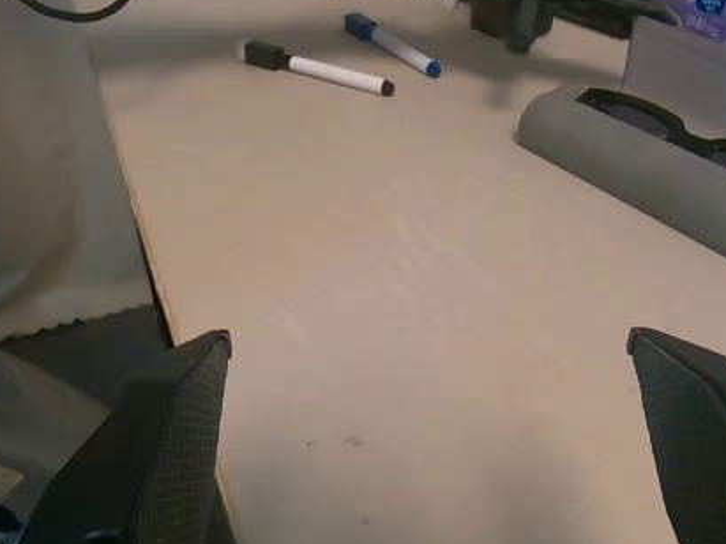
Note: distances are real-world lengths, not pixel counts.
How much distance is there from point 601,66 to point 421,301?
11.37 inches

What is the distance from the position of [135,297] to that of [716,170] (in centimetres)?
135.7

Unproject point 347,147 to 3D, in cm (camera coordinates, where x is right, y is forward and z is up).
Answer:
(-0.9, 39.6, 6.9)

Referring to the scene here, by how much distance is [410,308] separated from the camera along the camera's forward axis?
289 mm

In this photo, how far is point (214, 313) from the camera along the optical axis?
0.286 meters

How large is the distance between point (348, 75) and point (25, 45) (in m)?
0.905

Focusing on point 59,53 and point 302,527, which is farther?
point 59,53

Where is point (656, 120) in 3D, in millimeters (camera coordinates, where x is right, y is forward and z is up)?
(150, 357, 77)

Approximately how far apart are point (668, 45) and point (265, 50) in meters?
0.247

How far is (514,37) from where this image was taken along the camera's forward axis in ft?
1.324

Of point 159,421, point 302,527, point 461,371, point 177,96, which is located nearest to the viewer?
point 159,421

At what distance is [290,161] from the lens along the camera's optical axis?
1.255 ft

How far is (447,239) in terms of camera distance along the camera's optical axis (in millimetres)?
327

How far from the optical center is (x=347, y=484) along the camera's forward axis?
221 mm

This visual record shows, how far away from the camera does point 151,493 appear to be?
3.29 inches

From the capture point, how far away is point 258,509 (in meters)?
0.214

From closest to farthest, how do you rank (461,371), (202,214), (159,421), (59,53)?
(159,421) < (461,371) < (202,214) < (59,53)

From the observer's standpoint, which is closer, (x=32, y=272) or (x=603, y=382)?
(x=603, y=382)

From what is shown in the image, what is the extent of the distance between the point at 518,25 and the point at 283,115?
0.476 feet

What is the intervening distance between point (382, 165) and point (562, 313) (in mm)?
140

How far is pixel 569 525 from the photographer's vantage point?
209mm

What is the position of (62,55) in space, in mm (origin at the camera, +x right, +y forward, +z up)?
(-498, 1176, 358)
